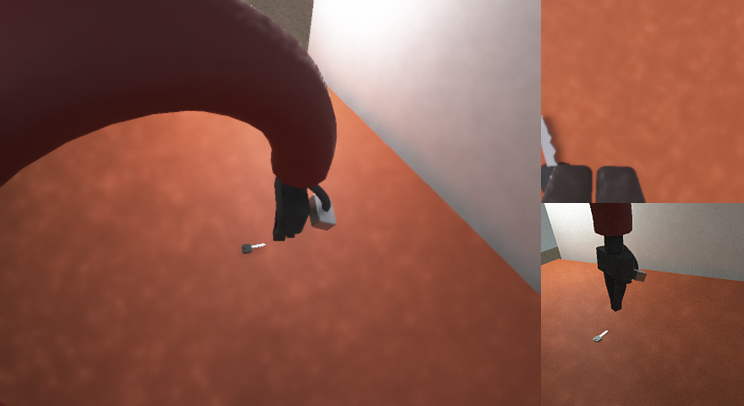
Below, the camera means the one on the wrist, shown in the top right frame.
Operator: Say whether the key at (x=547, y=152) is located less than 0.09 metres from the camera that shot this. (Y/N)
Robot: N
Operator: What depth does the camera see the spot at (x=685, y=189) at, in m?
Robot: 0.182 metres
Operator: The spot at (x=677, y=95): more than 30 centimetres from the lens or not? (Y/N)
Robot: N
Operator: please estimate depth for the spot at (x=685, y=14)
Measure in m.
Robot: 0.145 metres
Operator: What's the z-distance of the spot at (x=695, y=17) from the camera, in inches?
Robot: 5.7 inches
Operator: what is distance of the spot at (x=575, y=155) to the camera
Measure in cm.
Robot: 17.4 centimetres
